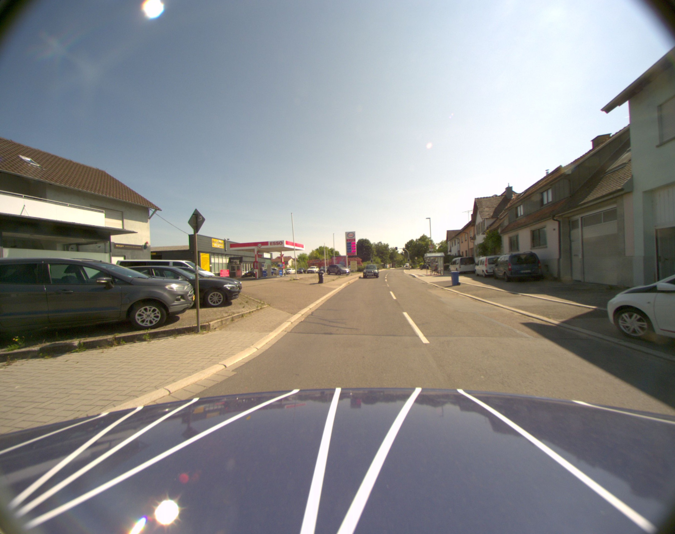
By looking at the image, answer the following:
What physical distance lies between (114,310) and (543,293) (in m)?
13.3

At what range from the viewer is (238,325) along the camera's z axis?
22.0 ft

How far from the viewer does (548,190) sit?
50.9 ft

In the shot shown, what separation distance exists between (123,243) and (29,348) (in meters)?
16.5

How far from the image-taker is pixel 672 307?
3794 mm

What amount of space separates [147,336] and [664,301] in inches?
380

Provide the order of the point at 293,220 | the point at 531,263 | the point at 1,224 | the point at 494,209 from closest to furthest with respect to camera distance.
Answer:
the point at 1,224
the point at 531,263
the point at 293,220
the point at 494,209

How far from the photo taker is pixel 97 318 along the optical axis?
478 centimetres

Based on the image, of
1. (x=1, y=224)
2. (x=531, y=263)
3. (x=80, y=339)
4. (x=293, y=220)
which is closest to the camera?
(x=80, y=339)

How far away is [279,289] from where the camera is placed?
15692 mm

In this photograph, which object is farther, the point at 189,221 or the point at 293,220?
the point at 293,220

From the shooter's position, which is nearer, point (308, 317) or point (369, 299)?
point (308, 317)

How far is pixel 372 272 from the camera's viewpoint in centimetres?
2869

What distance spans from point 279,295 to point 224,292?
16.6 feet

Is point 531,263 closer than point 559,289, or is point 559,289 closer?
point 559,289

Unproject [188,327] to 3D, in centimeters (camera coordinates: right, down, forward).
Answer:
(-373, 144, 588)

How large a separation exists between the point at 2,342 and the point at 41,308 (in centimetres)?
89

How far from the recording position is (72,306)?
4629 mm

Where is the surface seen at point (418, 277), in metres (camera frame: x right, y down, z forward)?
(7.55, 0.78, 22.50)

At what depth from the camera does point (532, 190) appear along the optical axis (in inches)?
686

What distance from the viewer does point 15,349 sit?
4.50m

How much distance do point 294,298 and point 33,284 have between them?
8307 mm

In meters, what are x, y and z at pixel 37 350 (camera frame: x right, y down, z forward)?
(-5.81, 1.56, 4.58)
